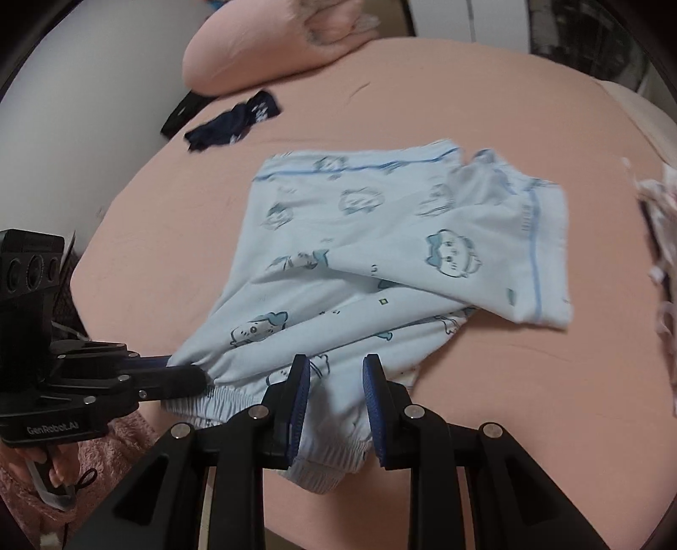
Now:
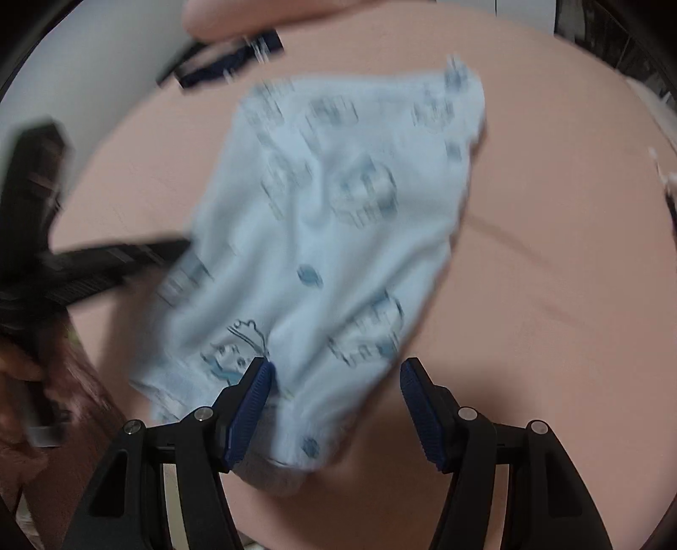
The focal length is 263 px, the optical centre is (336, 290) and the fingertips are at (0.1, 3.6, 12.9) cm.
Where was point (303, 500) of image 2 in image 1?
[350, 507]
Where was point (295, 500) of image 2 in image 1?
[344, 507]
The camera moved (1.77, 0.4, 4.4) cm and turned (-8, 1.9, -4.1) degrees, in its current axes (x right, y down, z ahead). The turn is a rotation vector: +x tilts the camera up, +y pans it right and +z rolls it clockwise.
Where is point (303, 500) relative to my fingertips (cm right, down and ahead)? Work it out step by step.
Match in image 1: (350, 507)
Lens distortion: too large to triangulate
Depth: about 12.3 cm
Right of the camera: about -2.1 cm
Down from the camera: about 13.0 cm
From the fingertips = (right, down, depth) - fingertips = (-2.1, 13.0, 12.3) - (0.1, 3.6, 12.9) = (-2.2, 9.4, -0.6) cm
Between the fingers? no
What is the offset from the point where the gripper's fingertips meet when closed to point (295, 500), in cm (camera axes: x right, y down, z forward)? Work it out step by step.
Match in image 1: (344, 507)
Lens distortion: too large to triangulate
Depth: about 12.4 cm
Right of the camera: about -2.5 cm
Down from the camera: about 13.2 cm
From the fingertips = (right, down, depth) - fingertips = (-2.5, 13.2, 12.4) - (0.1, 3.6, 12.9) = (-2.6, 9.6, -0.5) cm
Between the fingers? no
